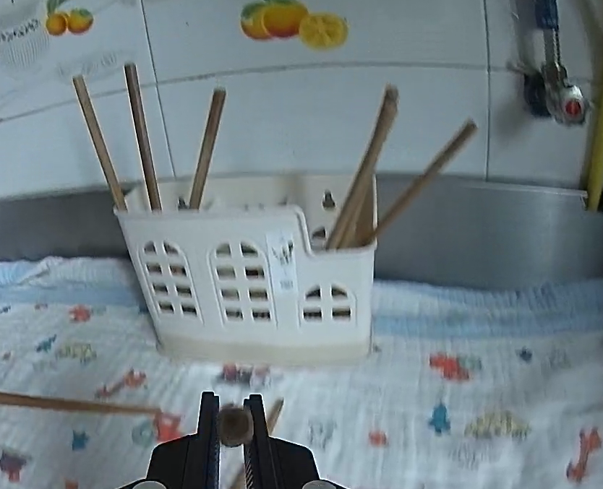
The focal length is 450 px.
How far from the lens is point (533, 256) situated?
420mm

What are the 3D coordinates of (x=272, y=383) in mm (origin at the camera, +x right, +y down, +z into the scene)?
(-21, 110, 339)

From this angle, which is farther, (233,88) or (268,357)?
(233,88)

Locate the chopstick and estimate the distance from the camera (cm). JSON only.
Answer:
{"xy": [53, 402], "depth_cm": 32.1}

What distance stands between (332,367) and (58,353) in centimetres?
26.4

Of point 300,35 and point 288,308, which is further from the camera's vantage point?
point 300,35

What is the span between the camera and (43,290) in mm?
489

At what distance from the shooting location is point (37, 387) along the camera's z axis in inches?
13.27

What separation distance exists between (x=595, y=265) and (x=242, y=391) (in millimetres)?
391

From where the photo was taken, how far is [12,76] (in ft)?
1.43

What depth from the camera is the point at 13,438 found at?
28.1cm

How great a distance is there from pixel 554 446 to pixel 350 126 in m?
0.33

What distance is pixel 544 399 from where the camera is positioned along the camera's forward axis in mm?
298

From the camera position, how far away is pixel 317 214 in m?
0.36

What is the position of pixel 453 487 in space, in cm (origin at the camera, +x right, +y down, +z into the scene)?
(10.5, 15.1, 24.4)

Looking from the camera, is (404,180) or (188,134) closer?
(404,180)

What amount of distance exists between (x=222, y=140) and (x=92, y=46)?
0.597ft

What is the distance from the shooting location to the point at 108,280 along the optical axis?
1.574 ft
